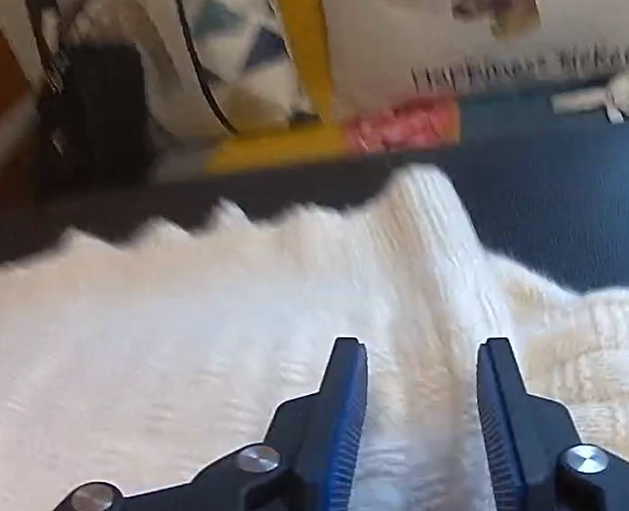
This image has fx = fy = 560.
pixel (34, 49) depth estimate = 54.7 in
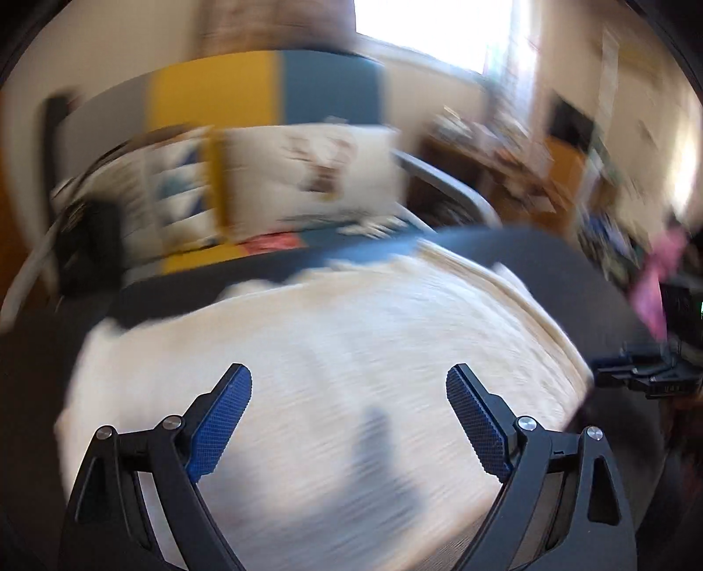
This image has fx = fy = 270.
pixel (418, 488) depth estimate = 5.1 in
